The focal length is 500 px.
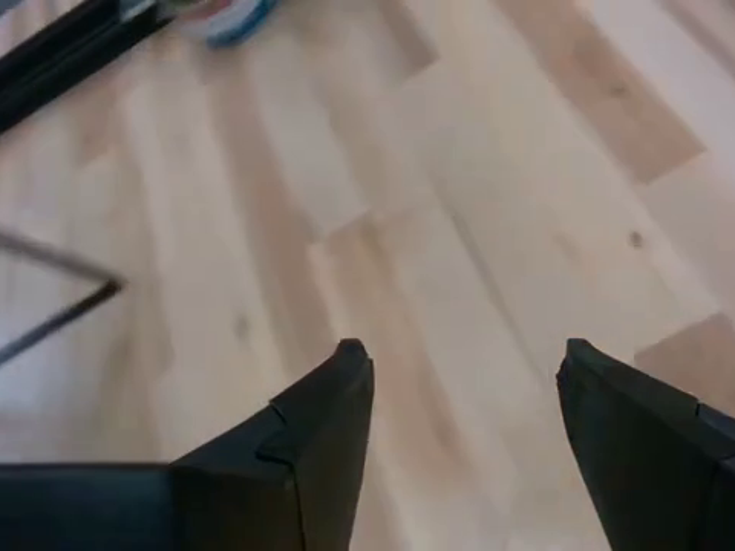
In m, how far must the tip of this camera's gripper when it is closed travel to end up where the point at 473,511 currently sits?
0.149

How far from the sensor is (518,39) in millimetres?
309

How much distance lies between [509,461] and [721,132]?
0.199 metres

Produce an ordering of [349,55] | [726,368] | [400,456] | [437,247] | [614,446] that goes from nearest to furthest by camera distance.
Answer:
[614,446], [726,368], [400,456], [437,247], [349,55]

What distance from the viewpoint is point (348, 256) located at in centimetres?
30.2

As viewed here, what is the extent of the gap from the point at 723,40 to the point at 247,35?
34.3 cm

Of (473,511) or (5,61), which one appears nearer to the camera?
(473,511)

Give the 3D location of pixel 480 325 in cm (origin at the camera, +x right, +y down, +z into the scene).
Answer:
(5.9, 2.6, 25.3)

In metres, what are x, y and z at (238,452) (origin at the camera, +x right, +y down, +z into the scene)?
(-0.016, 0.022, 0.062)

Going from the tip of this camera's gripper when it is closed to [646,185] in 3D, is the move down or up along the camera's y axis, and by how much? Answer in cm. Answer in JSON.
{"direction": "up", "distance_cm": 6.7}

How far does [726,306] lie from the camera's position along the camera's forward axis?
20.9 cm

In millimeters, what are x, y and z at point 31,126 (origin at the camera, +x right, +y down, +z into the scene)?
(-313, -140, 496)

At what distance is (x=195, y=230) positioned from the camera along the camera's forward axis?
0.361 metres

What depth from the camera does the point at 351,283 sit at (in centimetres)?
29.4

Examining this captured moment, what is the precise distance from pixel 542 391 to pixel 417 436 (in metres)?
0.066

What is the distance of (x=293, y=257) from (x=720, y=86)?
0.856 feet

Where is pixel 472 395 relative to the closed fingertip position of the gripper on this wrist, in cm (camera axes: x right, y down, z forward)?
(3.1, 4.0, 13.5)

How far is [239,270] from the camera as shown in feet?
1.088

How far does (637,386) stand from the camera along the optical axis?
0.252 feet

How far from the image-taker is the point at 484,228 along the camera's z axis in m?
0.272

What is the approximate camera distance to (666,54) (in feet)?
0.866

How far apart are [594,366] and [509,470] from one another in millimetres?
158

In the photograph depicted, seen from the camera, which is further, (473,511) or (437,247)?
(437,247)

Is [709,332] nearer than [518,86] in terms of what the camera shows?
Yes

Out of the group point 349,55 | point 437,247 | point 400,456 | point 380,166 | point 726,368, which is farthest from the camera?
point 349,55

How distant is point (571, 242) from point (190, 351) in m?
0.239

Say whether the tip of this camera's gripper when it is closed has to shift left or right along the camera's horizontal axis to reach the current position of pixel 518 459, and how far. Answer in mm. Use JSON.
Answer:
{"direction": "right", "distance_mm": 49}
